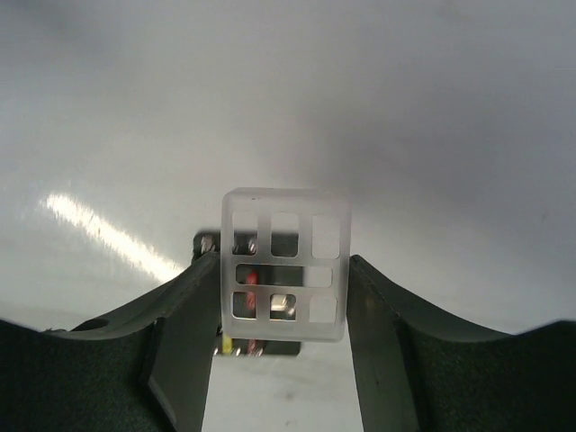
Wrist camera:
distance from camera to the spot at x=322, y=408? 253mm
What's nearer the camera in this picture, the spot at x=362, y=103 or the spot at x=274, y=202? the spot at x=274, y=202
Now find how far the spot at x=151, y=364 is from the spot at x=479, y=247. 215mm
Is the spot at x=479, y=247 or is the spot at x=184, y=357 the farther one from the camera? the spot at x=479, y=247
